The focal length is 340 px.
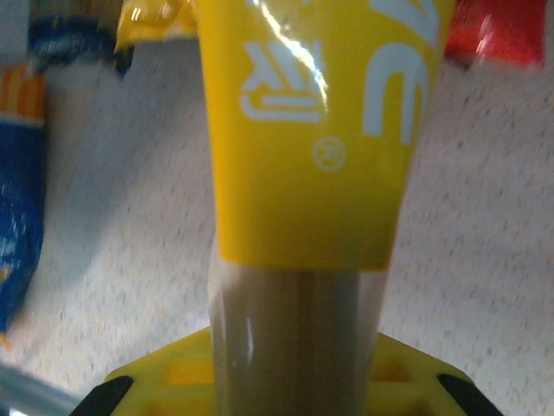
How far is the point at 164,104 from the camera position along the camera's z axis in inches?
11.68

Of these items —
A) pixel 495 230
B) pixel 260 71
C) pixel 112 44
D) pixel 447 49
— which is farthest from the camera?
pixel 495 230

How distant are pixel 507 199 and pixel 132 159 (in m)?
0.301

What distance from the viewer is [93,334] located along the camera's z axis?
31.5 cm

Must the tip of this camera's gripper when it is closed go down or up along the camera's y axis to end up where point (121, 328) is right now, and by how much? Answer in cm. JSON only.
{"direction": "down", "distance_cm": 7.2}

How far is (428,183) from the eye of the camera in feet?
0.793

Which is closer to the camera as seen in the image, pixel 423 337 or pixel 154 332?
pixel 423 337

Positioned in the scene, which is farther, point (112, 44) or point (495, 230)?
point (495, 230)

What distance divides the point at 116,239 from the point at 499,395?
0.326 metres

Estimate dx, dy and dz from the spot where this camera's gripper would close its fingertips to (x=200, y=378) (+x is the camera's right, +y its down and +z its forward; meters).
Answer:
(-0.016, -0.003, -0.029)

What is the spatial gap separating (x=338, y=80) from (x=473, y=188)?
0.223m

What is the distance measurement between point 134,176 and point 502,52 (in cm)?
27.9

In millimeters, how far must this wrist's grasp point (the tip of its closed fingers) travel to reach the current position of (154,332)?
244

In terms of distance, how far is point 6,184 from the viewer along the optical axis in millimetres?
299

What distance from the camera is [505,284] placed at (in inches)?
9.01

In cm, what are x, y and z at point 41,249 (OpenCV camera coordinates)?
(-23.4, 3.7, 33.1)

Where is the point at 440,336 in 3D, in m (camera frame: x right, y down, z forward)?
(0.115, 0.089, 0.239)

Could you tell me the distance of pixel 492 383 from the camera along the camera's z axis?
230mm

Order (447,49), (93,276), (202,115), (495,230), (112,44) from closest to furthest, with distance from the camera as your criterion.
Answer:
(447,49), (112,44), (495,230), (202,115), (93,276)

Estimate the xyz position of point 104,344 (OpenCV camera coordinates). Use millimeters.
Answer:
(-162, 123, 312)

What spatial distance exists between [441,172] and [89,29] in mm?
249

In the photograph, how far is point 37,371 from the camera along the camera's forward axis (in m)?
0.331

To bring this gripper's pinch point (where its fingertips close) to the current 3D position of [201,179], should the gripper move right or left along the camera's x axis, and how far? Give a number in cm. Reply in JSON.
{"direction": "left", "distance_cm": 6.7}

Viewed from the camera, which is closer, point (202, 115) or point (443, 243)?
point (443, 243)

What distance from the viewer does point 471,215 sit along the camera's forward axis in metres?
0.235

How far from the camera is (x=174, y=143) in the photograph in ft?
0.963

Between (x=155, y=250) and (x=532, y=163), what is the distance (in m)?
0.296
